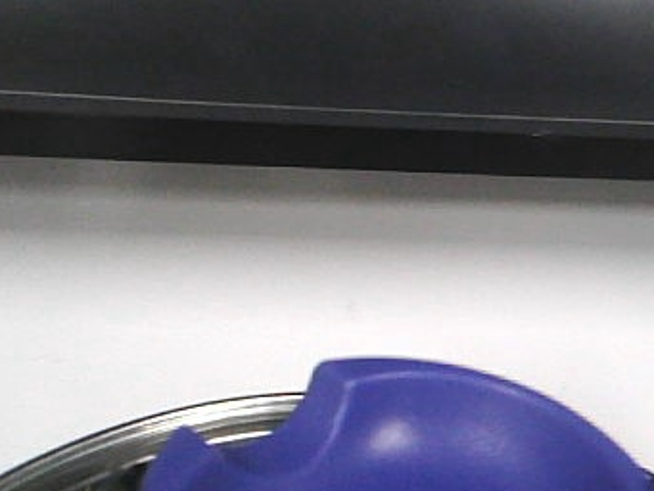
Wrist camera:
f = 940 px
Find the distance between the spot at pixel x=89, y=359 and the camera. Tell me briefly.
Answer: 16.5 in from the camera.
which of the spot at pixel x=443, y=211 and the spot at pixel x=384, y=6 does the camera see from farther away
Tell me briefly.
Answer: The spot at pixel x=443, y=211 is further away.
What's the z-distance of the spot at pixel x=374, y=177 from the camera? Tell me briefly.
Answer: It's 16.0 in away.
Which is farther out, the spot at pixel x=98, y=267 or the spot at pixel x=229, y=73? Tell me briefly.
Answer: I'd go with the spot at pixel x=98, y=267.
